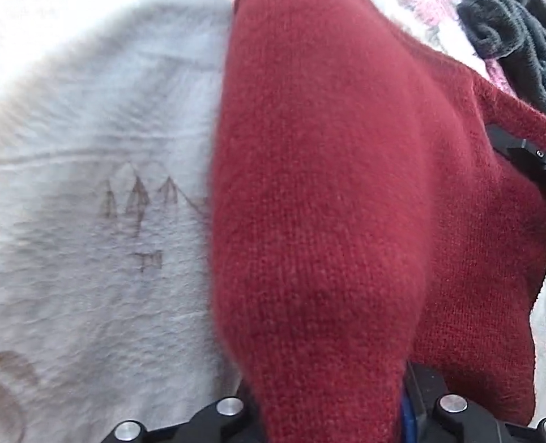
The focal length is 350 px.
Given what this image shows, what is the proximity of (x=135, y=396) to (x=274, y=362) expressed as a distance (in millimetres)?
80

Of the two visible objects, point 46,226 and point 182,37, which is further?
point 182,37

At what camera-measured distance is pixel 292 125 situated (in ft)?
0.319

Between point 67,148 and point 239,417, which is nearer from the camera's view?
point 239,417

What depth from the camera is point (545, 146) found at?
6.47 inches

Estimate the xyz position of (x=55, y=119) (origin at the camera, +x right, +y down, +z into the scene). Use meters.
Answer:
(-0.094, -0.044, 0.122)

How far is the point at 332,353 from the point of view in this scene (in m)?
0.073

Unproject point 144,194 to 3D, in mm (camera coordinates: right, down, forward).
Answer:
(-54, -12, 139)

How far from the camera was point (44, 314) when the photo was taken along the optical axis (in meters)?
0.107

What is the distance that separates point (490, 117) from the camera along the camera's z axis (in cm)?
17.9

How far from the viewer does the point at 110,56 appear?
0.141m

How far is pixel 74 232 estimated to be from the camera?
120 millimetres

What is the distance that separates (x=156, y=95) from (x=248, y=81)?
0.066 metres

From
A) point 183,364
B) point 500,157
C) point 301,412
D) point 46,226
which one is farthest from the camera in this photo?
point 500,157

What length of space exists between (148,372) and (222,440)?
72 mm

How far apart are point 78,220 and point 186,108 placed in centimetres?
7.3

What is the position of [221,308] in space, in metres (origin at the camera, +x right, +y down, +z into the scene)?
(-0.014, 0.022, 0.085)

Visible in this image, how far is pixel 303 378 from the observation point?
7.2 cm

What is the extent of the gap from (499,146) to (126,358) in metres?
0.216

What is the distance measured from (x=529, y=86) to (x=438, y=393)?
2.430 ft

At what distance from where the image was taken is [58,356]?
0.346 feet

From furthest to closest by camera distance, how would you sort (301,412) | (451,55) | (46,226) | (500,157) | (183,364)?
(451,55) → (500,157) → (183,364) → (46,226) → (301,412)

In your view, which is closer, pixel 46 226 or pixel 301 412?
pixel 301 412
